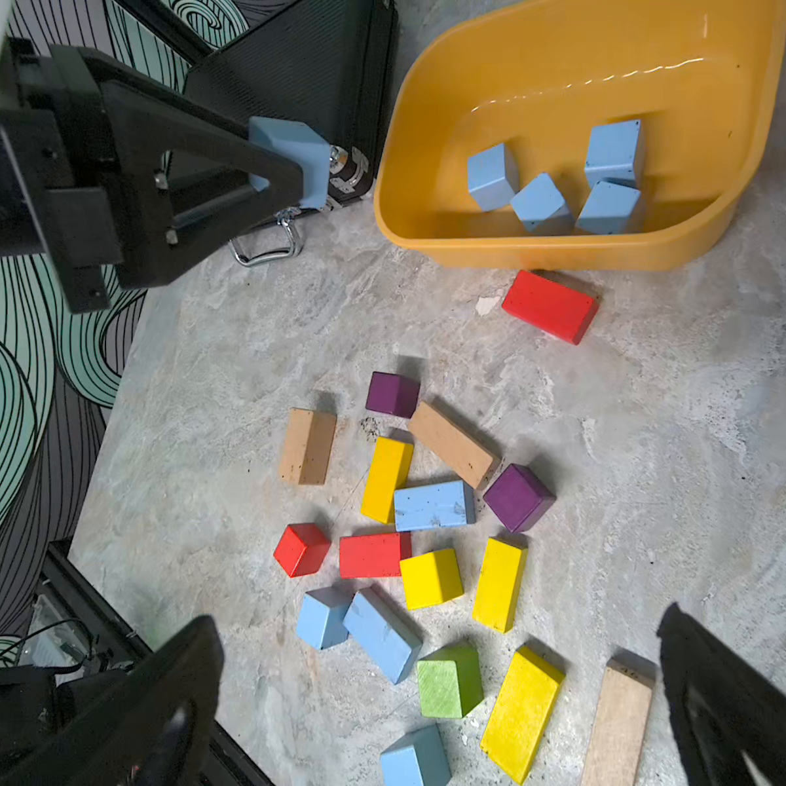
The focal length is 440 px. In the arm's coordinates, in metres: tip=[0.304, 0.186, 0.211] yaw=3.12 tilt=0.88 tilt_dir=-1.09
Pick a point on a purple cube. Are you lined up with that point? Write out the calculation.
Purple cube: pixel (517, 495)
Going straight down, the gripper lands at: (603, 566)
Error right in the image ≈ -0.042 m
Error up in the image ≈ 0.039 m
Image right, in the arm's axes = (cos(yaw), sin(yaw)) = (cos(3.12), sin(3.12)) = (-1.000, 0.022)
Image up, in the arm's axes = (-sin(yaw), cos(yaw)) = (-0.022, -1.000)
Move = error right × image right + error up × image up = -0.042 × (-1.000, 0.022) + 0.039 × (-0.022, -1.000) = (0.041, -0.040) m
New position = tip + move = (0.304, 0.186) + (0.041, -0.040) = (0.345, 0.146) m
Distance to move = √(0.041² + (-0.040)²) = 0.057 m
Lined up (within 0.02 m)? 0.057 ≥ 0.02, so no
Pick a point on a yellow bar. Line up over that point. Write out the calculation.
Yellow bar: pixel (390, 465)
Going straight down, the gripper lands at: (603, 566)
Error right in the image ≈ -0.149 m
Error up in the image ≈ 0.063 m
Image right, in the arm's axes = (cos(yaw), sin(yaw)) = (cos(3.12), sin(3.12)) = (-1.000, 0.022)
Image up, in the arm's axes = (-sin(yaw), cos(yaw)) = (-0.022, -1.000)
Move = error right × image right + error up × image up = -0.149 × (-1.000, 0.022) + 0.063 × (-0.022, -1.000) = (0.148, -0.066) m
New position = tip + move = (0.304, 0.186) + (0.148, -0.066) = (0.452, 0.120) m
Distance to move = √(0.148² + (-0.066)²) = 0.162 m
Lined up before moving (within 0.02 m)? 0.162 ≥ 0.02, so no
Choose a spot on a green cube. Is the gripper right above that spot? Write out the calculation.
Green cube: pixel (450, 692)
Going straight down, the gripper lands at: (603, 566)
Error right in the image ≈ -0.091 m
Error up in the image ≈ -0.071 m
Image right, in the arm's axes = (cos(yaw), sin(yaw)) = (cos(3.12), sin(3.12)) = (-1.000, 0.022)
Image up, in the arm's axes = (-sin(yaw), cos(yaw)) = (-0.022, -1.000)
Move = error right × image right + error up × image up = -0.091 × (-1.000, 0.022) + (-0.071) × (-0.022, -1.000) = (0.093, 0.069) m
New position = tip + move = (0.304, 0.186) + (0.093, 0.069) = (0.397, 0.255) m
Distance to move = √(0.093² + 0.069²) = 0.116 m
Lined up (within 0.02 m)? 0.116 ≥ 0.02, so no
